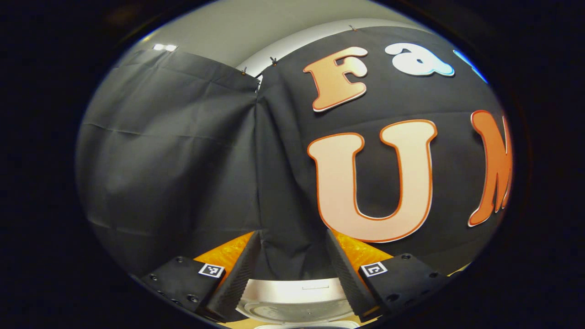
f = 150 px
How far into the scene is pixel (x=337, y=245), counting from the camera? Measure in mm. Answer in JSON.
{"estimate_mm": 104}
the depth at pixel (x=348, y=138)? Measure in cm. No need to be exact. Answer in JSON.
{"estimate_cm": 36}
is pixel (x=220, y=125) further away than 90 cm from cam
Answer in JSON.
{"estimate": false}
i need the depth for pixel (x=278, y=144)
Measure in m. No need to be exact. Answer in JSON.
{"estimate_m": 0.61}
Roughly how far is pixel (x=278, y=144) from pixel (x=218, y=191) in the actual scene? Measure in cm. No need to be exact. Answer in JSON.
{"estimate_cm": 33}
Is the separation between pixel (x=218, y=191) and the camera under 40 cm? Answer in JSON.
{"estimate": false}
